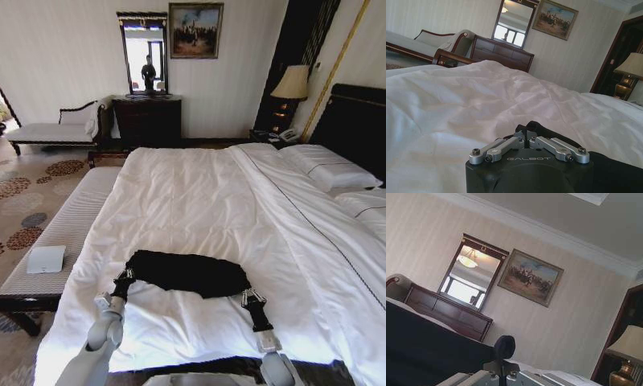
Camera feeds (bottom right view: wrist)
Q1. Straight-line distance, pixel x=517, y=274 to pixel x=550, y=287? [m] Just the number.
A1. 0.516

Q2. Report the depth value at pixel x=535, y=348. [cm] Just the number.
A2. 367.7

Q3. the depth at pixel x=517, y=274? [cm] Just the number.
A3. 384.7

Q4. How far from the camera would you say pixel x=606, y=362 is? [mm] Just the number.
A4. 3567

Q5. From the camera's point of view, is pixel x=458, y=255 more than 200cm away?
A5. Yes.

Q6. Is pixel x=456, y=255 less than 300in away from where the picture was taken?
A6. Yes.

